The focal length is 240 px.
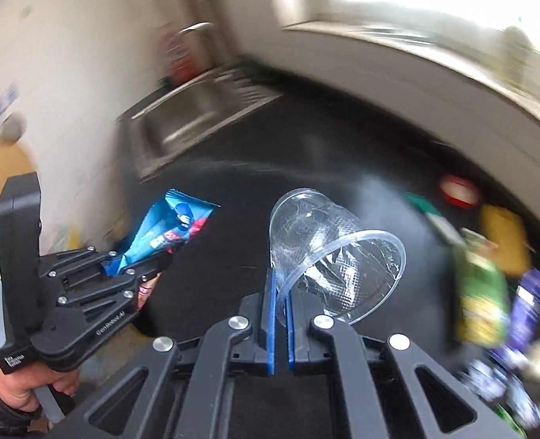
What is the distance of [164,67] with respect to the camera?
0.869 meters

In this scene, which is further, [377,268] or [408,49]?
[408,49]

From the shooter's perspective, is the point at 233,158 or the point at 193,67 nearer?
the point at 233,158

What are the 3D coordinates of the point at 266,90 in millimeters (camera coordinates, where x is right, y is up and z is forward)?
(-13, 355, 601)

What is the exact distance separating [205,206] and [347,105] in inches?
15.64

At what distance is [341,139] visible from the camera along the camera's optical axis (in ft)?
1.383

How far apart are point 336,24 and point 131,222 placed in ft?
2.000

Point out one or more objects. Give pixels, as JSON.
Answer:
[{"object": "cup", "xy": [330, 250]}]

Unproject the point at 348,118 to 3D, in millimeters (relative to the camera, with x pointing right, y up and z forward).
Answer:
(162, 211, 454)

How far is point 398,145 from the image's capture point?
37.9cm

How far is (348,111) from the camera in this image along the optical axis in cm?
46.1

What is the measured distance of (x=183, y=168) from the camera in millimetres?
497

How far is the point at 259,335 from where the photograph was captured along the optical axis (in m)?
0.078

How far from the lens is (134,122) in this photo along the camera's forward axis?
0.789m

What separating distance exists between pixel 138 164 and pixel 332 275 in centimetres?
61.1

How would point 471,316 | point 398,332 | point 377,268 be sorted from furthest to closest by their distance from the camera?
1. point 398,332
2. point 471,316
3. point 377,268

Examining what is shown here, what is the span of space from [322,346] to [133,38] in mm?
1212

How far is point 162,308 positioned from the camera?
0.323m
